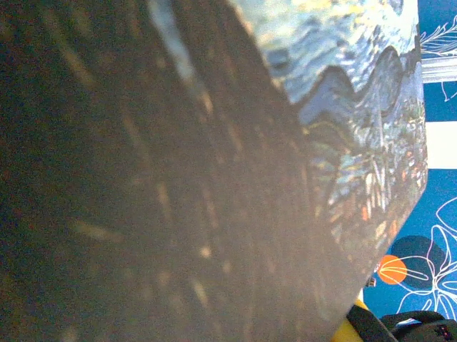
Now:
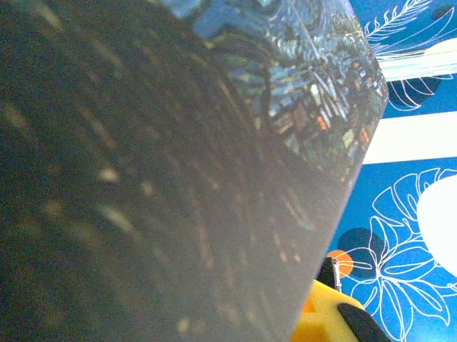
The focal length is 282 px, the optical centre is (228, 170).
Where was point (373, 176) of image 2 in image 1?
[442, 182]
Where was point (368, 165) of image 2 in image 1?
[437, 170]
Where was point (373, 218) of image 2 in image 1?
[436, 227]
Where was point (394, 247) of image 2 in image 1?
[456, 261]
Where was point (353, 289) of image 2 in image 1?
[404, 298]
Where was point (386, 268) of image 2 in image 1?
[445, 282]
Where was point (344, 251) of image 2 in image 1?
[398, 258]
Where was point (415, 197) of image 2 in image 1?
out of view
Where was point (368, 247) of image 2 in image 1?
[426, 257]
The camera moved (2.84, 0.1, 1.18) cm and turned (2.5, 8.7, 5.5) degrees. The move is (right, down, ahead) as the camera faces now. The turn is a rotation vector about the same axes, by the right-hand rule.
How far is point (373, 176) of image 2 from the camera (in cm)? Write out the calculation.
In image 1: (442, 182)
Lens distortion: small
Corrected for the turn = (442, 182) rotated by (-2.5, -8.7, -5.5) degrees = (382, 176)
Disparity in x = 382 - 373 = 9 px, too small to triangulate
Depth ≈ 67.1 cm
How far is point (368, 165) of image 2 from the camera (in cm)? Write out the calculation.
In image 1: (437, 170)
Lens distortion: small
Corrected for the turn = (437, 170) rotated by (-2.5, -8.7, -5.5) degrees = (377, 165)
Disparity in x = 377 - 368 = 9 px, too small to triangulate
Depth ≈ 67.9 cm
